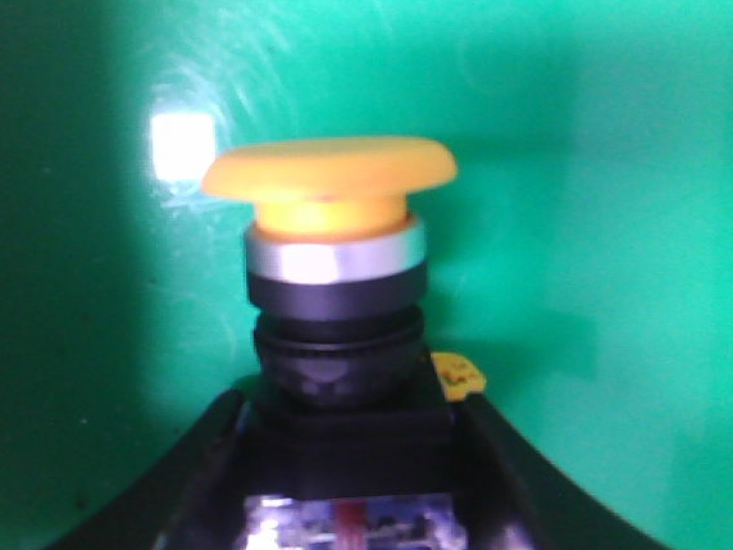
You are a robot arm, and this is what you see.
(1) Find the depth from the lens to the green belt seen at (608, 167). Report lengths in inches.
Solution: 5.0 in
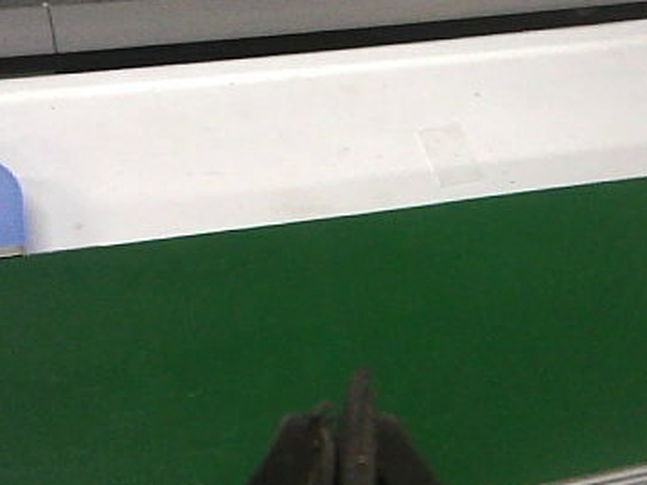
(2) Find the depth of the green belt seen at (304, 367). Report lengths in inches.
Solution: 15.0 in
